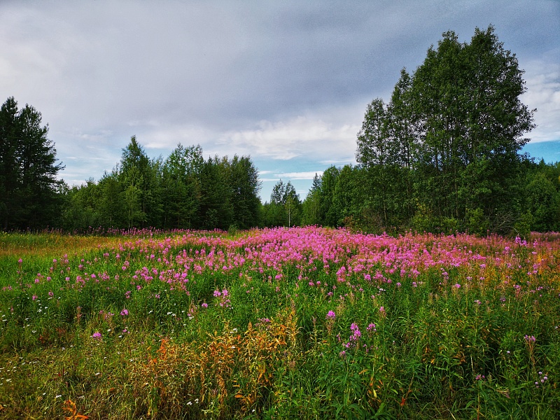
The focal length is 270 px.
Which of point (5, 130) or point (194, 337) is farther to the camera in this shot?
point (5, 130)

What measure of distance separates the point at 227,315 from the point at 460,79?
19.2m

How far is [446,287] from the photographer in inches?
171

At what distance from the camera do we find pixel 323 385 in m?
2.39

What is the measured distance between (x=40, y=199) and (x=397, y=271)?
23.0 meters

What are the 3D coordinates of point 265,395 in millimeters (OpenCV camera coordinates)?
(-148, 1922, 2760)

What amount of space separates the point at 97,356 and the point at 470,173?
18.1 meters

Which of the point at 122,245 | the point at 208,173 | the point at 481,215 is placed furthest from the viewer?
the point at 208,173

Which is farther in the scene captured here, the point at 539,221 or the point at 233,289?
the point at 539,221

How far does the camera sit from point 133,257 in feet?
28.0

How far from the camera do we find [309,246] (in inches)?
321

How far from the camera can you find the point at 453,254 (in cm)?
689

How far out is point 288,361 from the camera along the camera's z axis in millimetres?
2746

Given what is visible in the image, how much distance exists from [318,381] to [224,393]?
918 mm

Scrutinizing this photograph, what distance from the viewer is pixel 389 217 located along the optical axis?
69.6ft

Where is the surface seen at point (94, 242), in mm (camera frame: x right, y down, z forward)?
(-8408, 1478, 12117)

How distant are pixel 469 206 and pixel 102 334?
17.5 m

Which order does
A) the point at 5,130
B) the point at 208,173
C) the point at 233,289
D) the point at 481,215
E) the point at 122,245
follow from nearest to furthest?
the point at 233,289, the point at 122,245, the point at 481,215, the point at 5,130, the point at 208,173

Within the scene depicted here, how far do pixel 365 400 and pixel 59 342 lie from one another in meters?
4.51

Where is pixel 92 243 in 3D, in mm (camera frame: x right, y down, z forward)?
(-8469, 1498, 12023)

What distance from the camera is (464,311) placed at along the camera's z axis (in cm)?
325

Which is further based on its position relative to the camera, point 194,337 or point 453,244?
point 453,244

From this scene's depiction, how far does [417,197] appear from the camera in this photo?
733 inches
